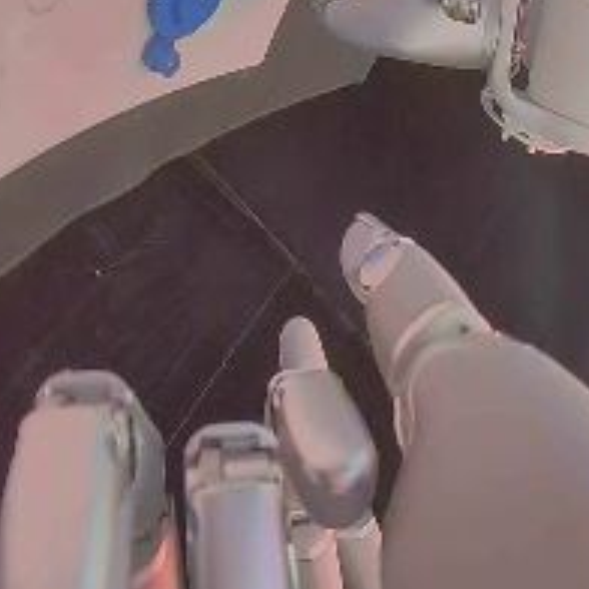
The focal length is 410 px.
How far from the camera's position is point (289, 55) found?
459mm

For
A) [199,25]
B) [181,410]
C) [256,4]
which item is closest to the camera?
[199,25]

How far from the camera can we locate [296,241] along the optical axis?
3.273ft

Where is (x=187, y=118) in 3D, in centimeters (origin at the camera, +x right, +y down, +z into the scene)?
(-10.3, -13.1, 37.7)

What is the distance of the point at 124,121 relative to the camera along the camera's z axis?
302mm

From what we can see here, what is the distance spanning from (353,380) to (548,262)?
1.919ft

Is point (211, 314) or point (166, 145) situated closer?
point (166, 145)

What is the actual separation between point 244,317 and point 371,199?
1.197 ft

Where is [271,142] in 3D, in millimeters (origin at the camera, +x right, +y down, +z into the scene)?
(-61, -283, 955)

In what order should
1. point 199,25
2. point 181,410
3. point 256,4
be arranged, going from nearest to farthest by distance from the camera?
point 199,25 < point 256,4 < point 181,410

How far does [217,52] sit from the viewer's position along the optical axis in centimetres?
34.5

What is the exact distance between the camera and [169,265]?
879 millimetres

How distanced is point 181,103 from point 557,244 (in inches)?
38.03

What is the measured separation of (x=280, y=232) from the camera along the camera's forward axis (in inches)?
39.26

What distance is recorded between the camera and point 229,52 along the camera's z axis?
361 millimetres

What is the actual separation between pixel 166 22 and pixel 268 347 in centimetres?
69.4

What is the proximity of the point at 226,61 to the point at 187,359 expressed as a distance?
0.569m

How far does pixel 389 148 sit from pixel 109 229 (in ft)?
2.049

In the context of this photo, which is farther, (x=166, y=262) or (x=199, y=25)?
(x=166, y=262)

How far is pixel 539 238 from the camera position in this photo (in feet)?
3.038

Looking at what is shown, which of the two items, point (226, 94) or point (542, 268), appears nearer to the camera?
point (226, 94)

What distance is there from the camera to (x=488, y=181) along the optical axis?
2.991ft

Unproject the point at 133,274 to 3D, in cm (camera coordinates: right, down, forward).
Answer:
(-33.5, -4.1, 84.1)
